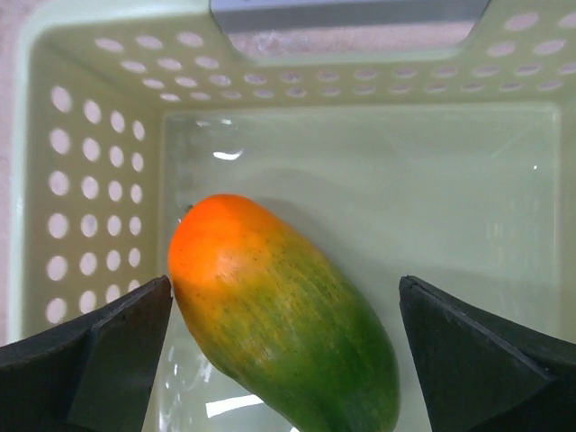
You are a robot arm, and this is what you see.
### the green basket at (458, 162) less than 21 cm from the end effector fingertips
yep

